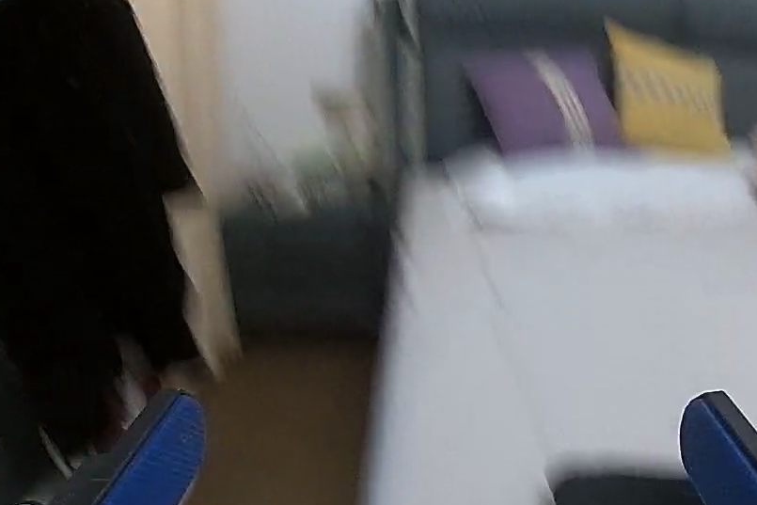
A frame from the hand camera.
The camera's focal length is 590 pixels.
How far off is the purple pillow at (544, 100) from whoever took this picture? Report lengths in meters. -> 1.56
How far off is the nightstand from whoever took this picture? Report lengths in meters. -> 1.61
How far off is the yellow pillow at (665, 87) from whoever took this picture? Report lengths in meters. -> 1.60
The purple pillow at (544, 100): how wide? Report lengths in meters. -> 0.36
